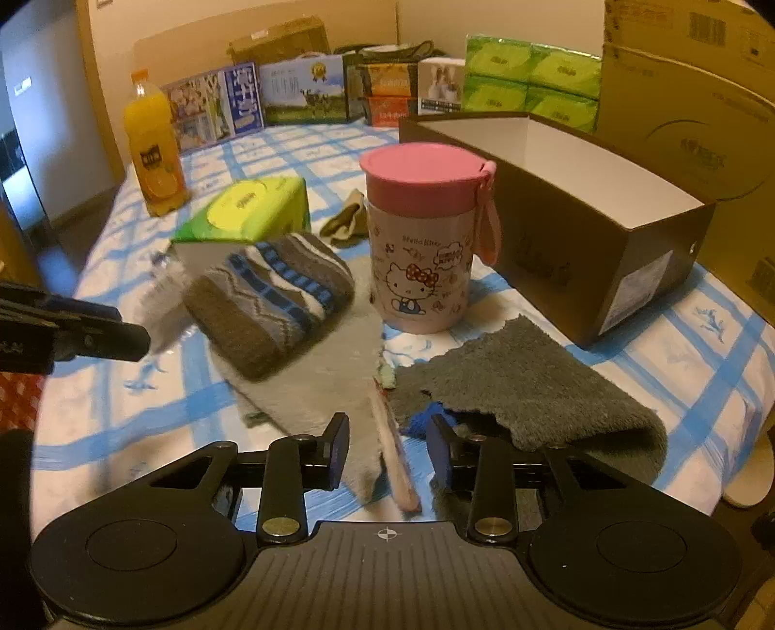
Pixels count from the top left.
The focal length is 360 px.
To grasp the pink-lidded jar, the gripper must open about 0.10 meters.
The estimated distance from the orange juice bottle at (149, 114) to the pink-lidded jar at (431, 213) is 0.54 meters.
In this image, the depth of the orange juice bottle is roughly 0.42 meters.
